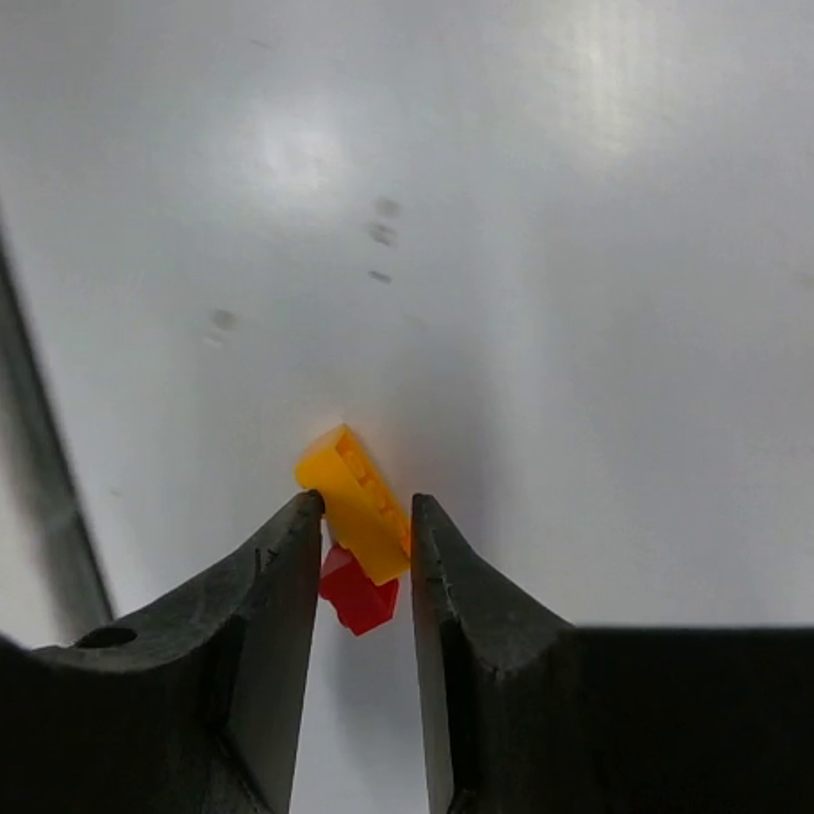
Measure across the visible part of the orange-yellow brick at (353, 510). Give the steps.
Actual size ≈ 1.5 cm
Edge pixels: (331, 525), (387, 488)
Size in the image = √((387 − 331)² + (525 − 488)²) = 67 px
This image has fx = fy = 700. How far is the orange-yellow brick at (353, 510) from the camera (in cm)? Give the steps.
Distance = focal length × actual size / size in the image = 700 × 1.5 / 67 = 15.7 cm
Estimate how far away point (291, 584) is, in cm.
10.8
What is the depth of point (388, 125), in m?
0.137
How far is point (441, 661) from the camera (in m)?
0.081
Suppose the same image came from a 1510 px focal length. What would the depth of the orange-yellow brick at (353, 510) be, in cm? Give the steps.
Distance = focal length × actual size / size in the image = 1510 × 1.5 / 67 = 33.8 cm
